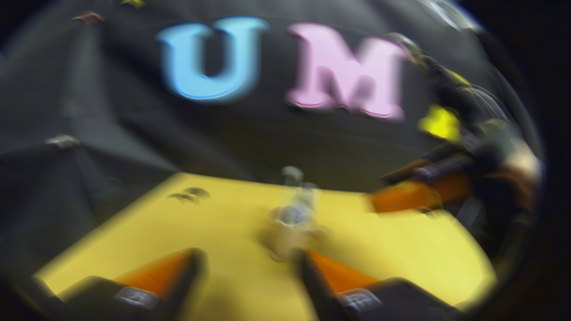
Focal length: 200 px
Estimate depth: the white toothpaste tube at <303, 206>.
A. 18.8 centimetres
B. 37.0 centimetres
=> B. 37.0 centimetres
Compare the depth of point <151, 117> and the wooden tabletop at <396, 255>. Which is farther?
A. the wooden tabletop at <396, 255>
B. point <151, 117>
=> B. point <151, 117>
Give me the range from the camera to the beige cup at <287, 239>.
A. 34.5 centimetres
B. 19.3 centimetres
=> A. 34.5 centimetres
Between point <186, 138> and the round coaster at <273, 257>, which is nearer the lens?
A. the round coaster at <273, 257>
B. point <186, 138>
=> A. the round coaster at <273, 257>
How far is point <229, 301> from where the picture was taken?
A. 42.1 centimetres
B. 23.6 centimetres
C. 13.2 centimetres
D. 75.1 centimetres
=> B. 23.6 centimetres
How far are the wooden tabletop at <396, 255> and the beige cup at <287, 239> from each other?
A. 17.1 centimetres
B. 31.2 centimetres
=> B. 31.2 centimetres
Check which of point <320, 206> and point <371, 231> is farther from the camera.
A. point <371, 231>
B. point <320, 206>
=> B. point <320, 206>
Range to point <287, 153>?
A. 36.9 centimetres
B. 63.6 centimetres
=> B. 63.6 centimetres
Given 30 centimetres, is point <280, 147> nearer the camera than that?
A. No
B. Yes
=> A. No
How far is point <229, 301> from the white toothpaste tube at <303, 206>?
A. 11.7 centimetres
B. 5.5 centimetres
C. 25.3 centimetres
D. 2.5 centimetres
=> C. 25.3 centimetres
